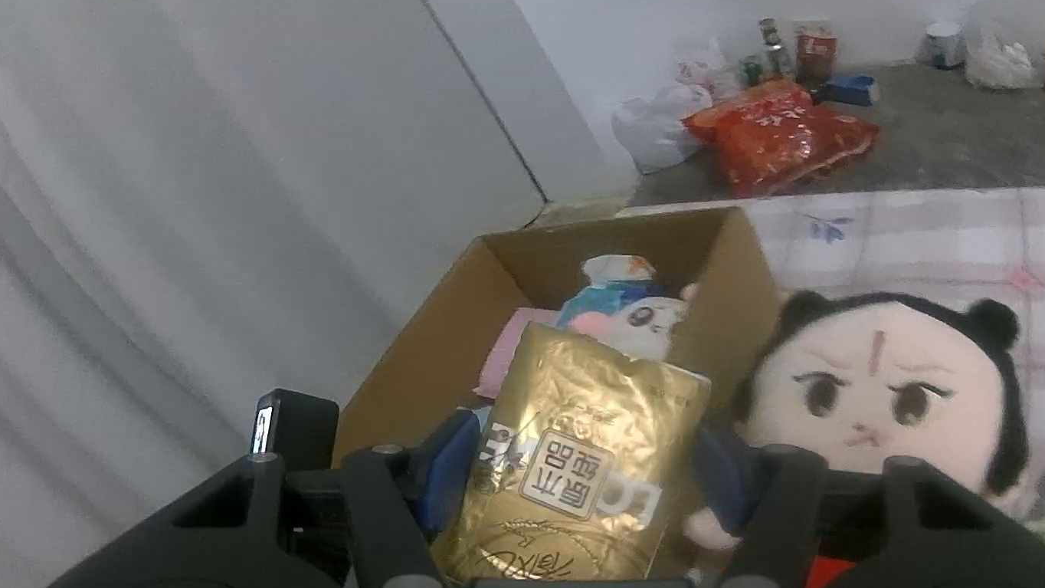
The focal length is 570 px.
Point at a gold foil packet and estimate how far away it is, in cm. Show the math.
Pixel: (573, 471)
Opposite edges: (481, 438), (671, 517)
Size in the image = √((671 - 481)² + (517 - 438)²) = 206 px
Real size ≈ 4.1 cm
Distance = focal length · real size / size in the image = 570 · 4.1 / 206 = 11.3 cm
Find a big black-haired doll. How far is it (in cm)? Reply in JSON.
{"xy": [879, 401], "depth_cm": 23.2}
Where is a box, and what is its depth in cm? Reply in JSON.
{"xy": [741, 256], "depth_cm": 36.8}
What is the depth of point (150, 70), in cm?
86.9
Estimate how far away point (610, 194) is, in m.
1.624
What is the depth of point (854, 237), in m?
0.462
